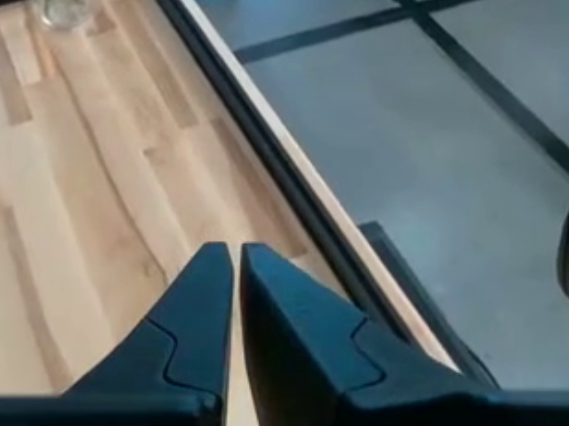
Operator: Which is closer to where the photo was taken from, the spot at column 542, row 384 or the spot at column 80, row 98?
A. the spot at column 542, row 384
B. the spot at column 80, row 98
Robot: B
Operator: For this image, determine the depth of the spot at column 405, row 253.
A. 1.53 m
B. 3.01 m
Robot: A
Operator: Can you tell how far the spot at column 331, row 130 is from the camera?
A. 6.47 m
B. 1.74 m
C. 0.90 m
D. 3.36 m
Robot: B
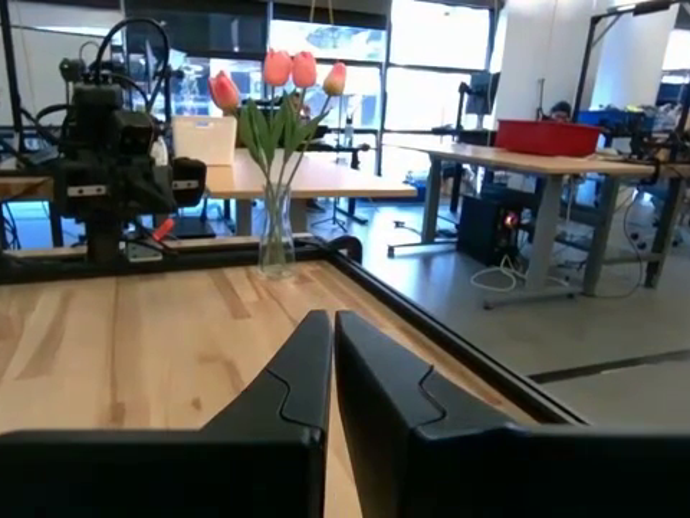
Operator: Which is closer to where the photo was taken from, the spot at column 270, row 458 or the spot at column 677, row 217?
A. the spot at column 677, row 217
B. the spot at column 270, row 458
Robot: B
Operator: For this image, determine the depth of the spot at column 493, row 164.
A. 2.74 m
B. 5.54 m
Robot: A
Operator: Can you tell how far the spot at column 539, row 166 is from the camera?
A. 0.69 m
B. 1.33 m
C. 4.90 m
D. 2.55 m
Robot: D
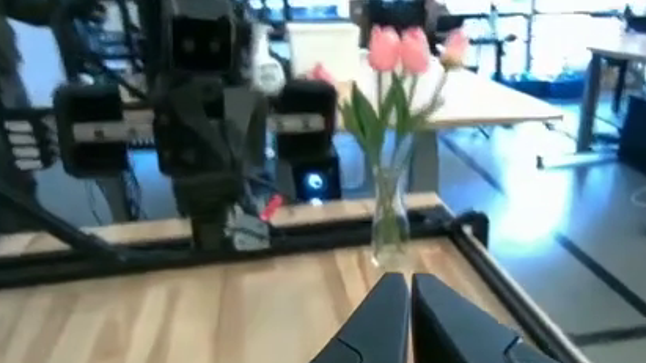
Operator: Which is closer to where the photo was taken from, the spot at column 25, row 96 or the spot at column 486, row 154?
A. the spot at column 25, row 96
B. the spot at column 486, row 154
Robot: A
Operator: For this image, determine the depth of the spot at column 543, row 286.
A. 4.19 m
B. 2.11 m
Robot: B
Operator: Can you tell how far the spot at column 368, row 7 is from the camera?
A. 4.01 m
B. 6.98 m
Robot: A
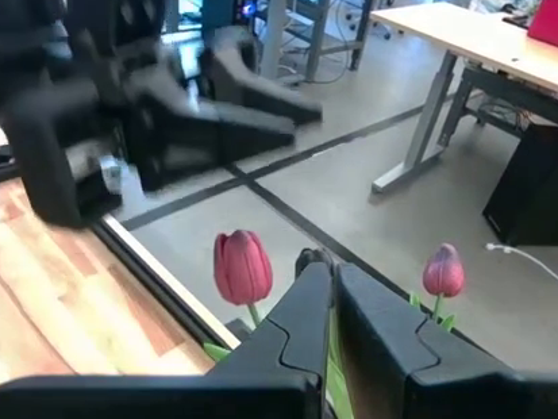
Operator: Which is closer to where the photo was taken from, the spot at column 183, row 346 or the spot at column 353, row 27?
A. the spot at column 353, row 27
B. the spot at column 183, row 346
Robot: B
Operator: For this image, determine the depth of the spot at column 526, row 241.
A. 6.84 m
B. 2.13 m
C. 3.81 m
Robot: B
Operator: Can you tell how far the spot at column 481, row 66 is from the camera?
A. 2.35 m
B. 0.62 m
C. 0.32 m
D. 1.21 m
Robot: A
